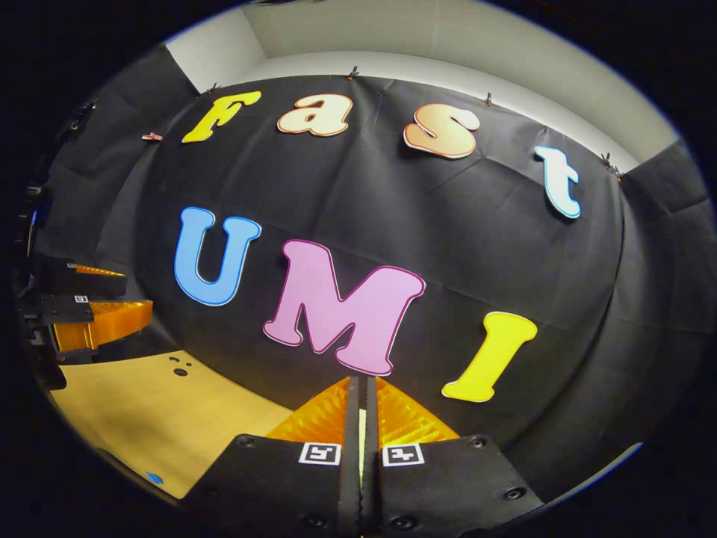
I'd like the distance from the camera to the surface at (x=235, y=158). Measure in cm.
Around 57.3 cm.
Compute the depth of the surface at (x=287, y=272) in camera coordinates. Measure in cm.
Roughly 56.1 cm.
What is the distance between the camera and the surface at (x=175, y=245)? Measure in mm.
Around 591 mm.
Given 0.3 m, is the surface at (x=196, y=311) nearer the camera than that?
no
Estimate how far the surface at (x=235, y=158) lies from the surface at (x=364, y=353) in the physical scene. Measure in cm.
Somewhere around 70.9 cm.
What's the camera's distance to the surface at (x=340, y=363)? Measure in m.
About 0.551 m.
